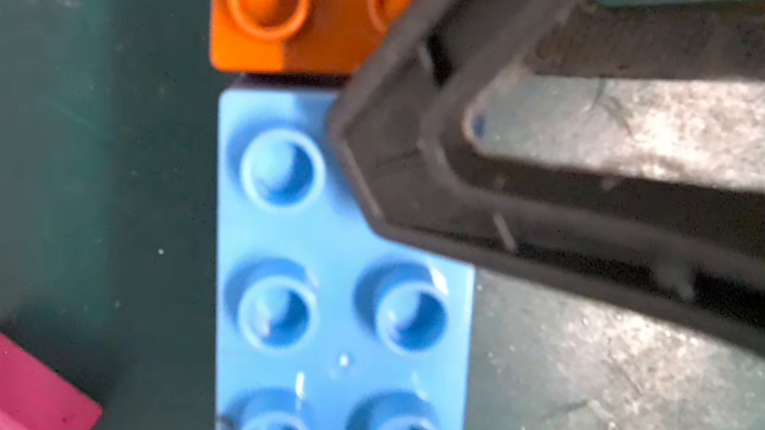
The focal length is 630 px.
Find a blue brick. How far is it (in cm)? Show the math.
Location: (345, 312)
Opposite edges: (216, 346), (468, 347)
Apparent span = sqrt((468 - 216)^2 + (347 - 346)^2) = 252 px
Physical span: about 3.4 cm
Distance from the camera = focal length * physical span / apparent span = 630 * 3.4 / 252 = 8.5 cm
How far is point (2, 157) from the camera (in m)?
0.134
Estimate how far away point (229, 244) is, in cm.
8.4
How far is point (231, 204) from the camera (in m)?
0.083
